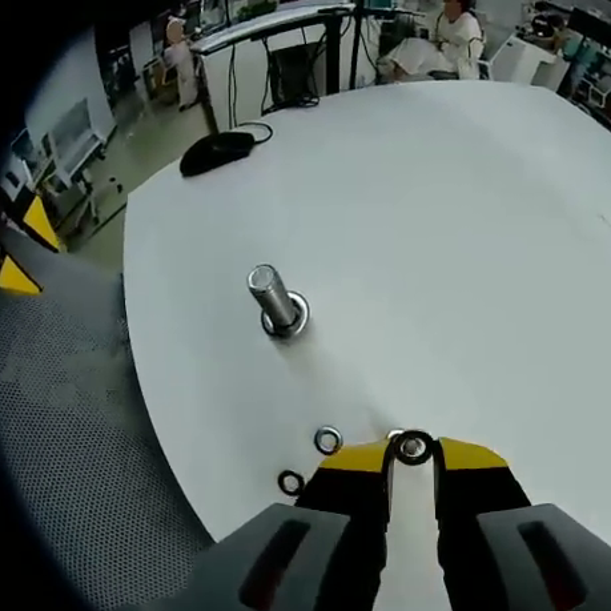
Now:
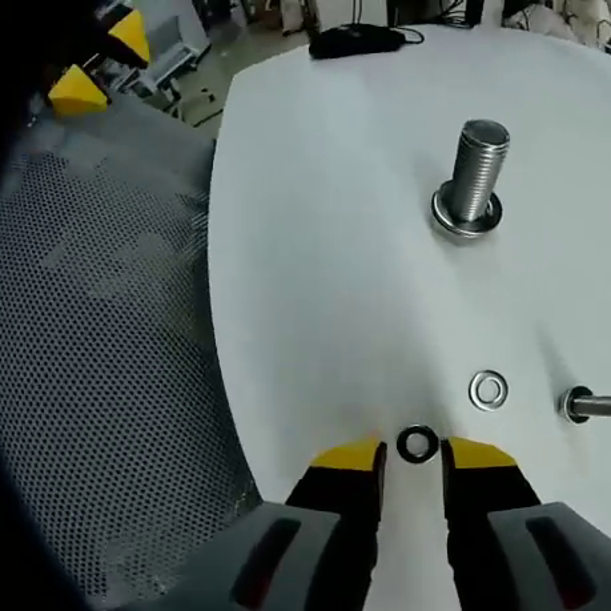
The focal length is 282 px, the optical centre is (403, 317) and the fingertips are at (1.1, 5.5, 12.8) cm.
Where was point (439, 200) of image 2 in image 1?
[265, 315]
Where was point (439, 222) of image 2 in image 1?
[268, 332]
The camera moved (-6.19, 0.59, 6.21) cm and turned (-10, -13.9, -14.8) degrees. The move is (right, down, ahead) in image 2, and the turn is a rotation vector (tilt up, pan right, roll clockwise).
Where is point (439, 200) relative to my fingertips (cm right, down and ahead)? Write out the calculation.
In image 1: (265, 315)
Lens distortion: too large to triangulate
Depth by eye ≈ 13.4 cm
Right of the camera ≈ 1.8 cm
Down from the camera ≈ -6.0 cm
From the fingertips = (right, down, depth) - fingertips = (1.8, -6.0, 13.4) - (1.1, 5.5, 12.8) = (0.7, -11.5, 0.6) cm
Would closing now pinch that exact spot? no
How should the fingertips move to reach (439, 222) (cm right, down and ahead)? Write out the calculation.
In image 1: (268, 332)
Lens distortion: too large to triangulate
Depth by eye ≈ 13.5 cm
Right of the camera ≈ 1.8 cm
Down from the camera ≈ -4.7 cm
From the fingertips = (right, down, depth) - fingertips = (1.8, -4.7, 13.5) - (1.1, 5.5, 12.8) = (0.7, -10.2, 0.7) cm
Would closing now pinch that exact spot? no
